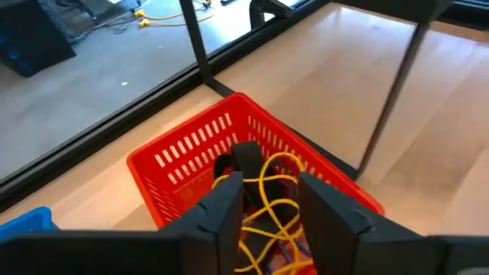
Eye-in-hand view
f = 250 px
As viewed from the wrist camera, by how much is the blue basket at (x=34, y=221) above or below the gripper's line? In centimeters, please. Leave out the unit. Positive means up. -> -5.6
What side-to-side motion aligns the claw with the blue basket at (x=34, y=221)? In centimeters, please. Leave out the unit. Use signs: + is left. -> 15.8
From fingertips to the red basket at (x=170, y=163), what's the distance? In centimeters, please. Leave out the unit. -> 13.2
Along the approach axis, how far is the blue basket at (x=34, y=221) ahead of the jaws? In centimeters, please. Leave out the unit. -> 4.4
